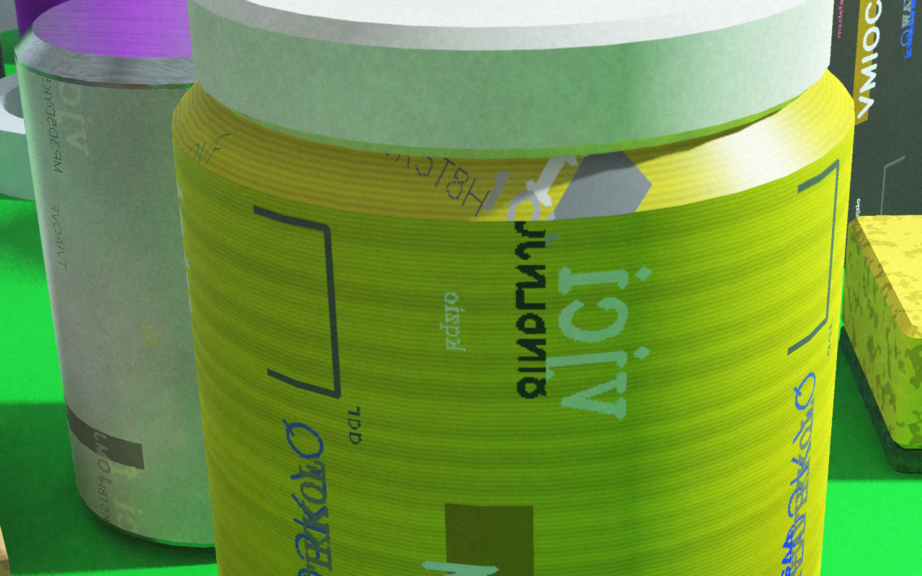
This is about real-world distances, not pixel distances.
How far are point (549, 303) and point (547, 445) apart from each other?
0.059 feet

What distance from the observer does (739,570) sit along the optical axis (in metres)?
0.201

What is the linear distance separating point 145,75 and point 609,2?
143 mm

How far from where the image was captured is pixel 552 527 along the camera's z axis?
0.188 metres

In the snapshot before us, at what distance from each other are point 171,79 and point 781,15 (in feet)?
0.489

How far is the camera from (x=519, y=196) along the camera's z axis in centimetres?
17.3

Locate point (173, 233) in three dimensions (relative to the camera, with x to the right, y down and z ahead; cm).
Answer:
(-5.6, -1.1, 31.0)

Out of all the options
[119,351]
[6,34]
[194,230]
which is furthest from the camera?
[6,34]

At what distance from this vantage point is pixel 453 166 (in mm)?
175

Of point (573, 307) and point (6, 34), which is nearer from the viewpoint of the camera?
point (573, 307)

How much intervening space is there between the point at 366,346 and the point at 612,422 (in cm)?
3.0

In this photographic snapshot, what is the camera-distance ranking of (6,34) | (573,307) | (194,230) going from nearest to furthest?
1. (573,307)
2. (194,230)
3. (6,34)

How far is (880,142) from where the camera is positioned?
0.470 metres

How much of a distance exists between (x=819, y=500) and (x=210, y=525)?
15.9cm

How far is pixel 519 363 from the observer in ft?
0.588

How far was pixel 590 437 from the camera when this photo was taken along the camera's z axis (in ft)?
0.603

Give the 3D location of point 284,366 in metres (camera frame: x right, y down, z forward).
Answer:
(-0.021, 0.009, 0.191)

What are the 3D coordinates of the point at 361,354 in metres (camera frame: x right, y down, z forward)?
(-0.011, 0.008, 0.183)

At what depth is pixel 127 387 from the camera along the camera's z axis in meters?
0.327

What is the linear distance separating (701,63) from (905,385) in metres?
0.203

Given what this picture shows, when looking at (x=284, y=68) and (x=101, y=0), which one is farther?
(x=101, y=0)

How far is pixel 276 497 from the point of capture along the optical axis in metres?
0.201
